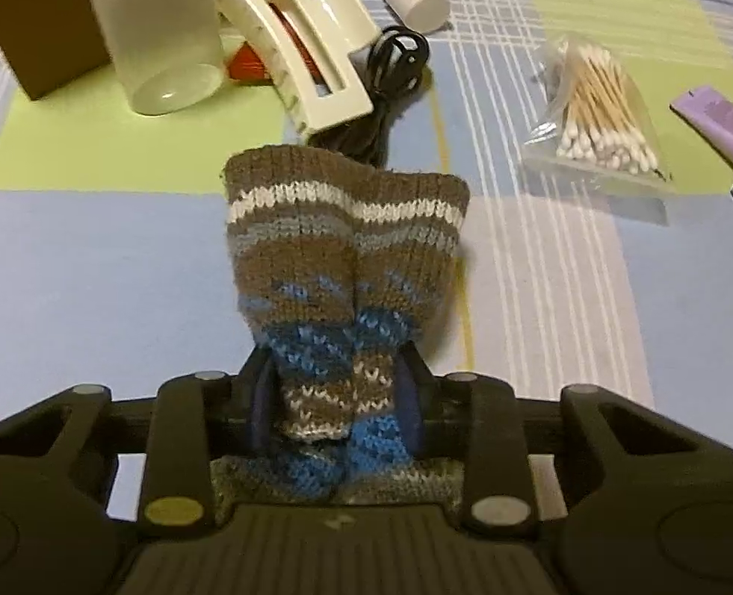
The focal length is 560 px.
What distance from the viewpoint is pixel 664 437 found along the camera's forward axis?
80 mm

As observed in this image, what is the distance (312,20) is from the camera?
0.214 metres

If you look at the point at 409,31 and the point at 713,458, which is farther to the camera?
the point at 409,31

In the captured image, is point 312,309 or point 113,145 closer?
point 312,309

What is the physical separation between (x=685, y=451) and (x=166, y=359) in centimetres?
17.0

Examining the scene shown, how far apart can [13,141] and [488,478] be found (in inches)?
10.30

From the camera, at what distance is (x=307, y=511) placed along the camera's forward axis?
2.57 inches

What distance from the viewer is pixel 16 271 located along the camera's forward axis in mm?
200

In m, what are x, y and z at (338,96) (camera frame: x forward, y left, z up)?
(0.215, 0.011, 0.081)

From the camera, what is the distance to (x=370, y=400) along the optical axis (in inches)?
5.44

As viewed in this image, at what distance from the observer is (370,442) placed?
133mm

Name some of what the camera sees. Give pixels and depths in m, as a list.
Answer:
- table [16, 266]: 0.201 m
- knitted sock [345, 259]: 0.151 m

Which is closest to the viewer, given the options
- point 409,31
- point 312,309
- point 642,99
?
point 312,309

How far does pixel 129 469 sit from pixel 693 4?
43.7cm

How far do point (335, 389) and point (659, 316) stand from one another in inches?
6.09

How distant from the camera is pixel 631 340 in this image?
0.690ft

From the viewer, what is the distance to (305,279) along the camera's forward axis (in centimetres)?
14.5

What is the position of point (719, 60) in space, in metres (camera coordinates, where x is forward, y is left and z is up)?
(0.288, -0.237, 0.145)
